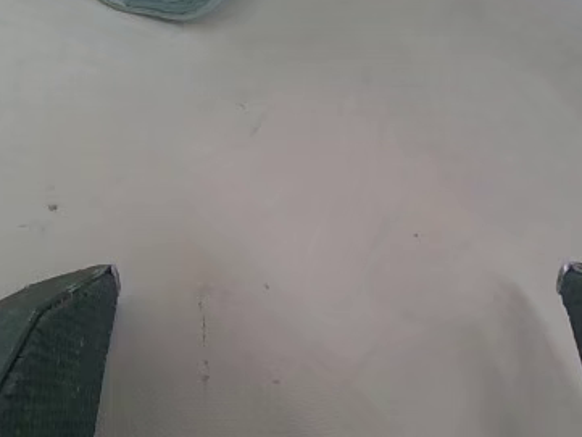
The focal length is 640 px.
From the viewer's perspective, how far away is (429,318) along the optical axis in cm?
11.0

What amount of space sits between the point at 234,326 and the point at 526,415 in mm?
50

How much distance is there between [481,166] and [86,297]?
8.3cm

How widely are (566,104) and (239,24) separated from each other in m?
0.076

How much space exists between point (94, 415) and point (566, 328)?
0.079 metres

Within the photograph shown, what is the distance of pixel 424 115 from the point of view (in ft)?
0.449

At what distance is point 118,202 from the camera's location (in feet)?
0.379

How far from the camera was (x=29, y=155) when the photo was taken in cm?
11.9

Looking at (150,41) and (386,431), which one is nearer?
(386,431)

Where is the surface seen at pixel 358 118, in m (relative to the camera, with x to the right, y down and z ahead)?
(0.014, -0.021, 0.134)

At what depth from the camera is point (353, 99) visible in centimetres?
13.6

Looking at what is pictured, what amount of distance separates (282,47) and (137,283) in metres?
0.064

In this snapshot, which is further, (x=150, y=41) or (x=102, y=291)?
(x=150, y=41)

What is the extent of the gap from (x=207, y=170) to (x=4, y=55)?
0.165 ft

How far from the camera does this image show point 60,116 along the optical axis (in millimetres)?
125

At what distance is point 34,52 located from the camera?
13.3cm

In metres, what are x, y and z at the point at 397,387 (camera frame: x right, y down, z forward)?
(0.017, 0.028, 0.102)

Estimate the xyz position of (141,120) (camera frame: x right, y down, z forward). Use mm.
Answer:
(-30, -19, 127)

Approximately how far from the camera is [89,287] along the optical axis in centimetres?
8.6

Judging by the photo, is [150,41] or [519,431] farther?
[150,41]

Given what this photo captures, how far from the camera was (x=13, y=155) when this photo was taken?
0.389ft
